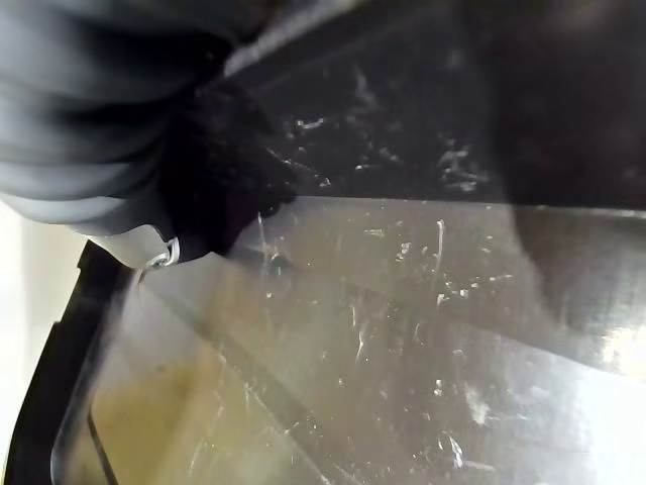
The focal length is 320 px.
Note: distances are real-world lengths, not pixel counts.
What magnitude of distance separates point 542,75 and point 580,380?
41 millimetres

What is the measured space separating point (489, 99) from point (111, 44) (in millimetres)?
51

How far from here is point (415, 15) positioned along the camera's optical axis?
35 millimetres

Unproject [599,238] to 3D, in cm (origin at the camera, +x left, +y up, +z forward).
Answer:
(-4.4, 0.3, 4.8)

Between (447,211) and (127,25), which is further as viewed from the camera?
(447,211)

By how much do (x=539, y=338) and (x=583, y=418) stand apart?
0.038 ft

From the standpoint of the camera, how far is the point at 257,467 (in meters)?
0.08

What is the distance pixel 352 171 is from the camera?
0.07 meters

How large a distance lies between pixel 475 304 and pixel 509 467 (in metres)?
0.03

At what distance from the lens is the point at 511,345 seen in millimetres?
52

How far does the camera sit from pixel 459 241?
61mm

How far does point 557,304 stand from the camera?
0.05 meters

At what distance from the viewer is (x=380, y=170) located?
0.06 m

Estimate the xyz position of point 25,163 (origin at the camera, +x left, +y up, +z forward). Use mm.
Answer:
(50, 17, 56)

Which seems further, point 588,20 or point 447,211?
point 447,211

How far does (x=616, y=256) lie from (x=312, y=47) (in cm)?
5.3

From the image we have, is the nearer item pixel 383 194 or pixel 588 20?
pixel 588 20

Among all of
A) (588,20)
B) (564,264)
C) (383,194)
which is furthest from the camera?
(383,194)

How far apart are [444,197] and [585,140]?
25 millimetres

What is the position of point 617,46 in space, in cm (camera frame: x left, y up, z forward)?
(-3.0, 2.0, 3.0)

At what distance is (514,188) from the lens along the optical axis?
0.05 m

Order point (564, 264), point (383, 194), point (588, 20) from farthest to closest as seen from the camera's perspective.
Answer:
point (383, 194)
point (564, 264)
point (588, 20)

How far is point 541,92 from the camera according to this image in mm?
37
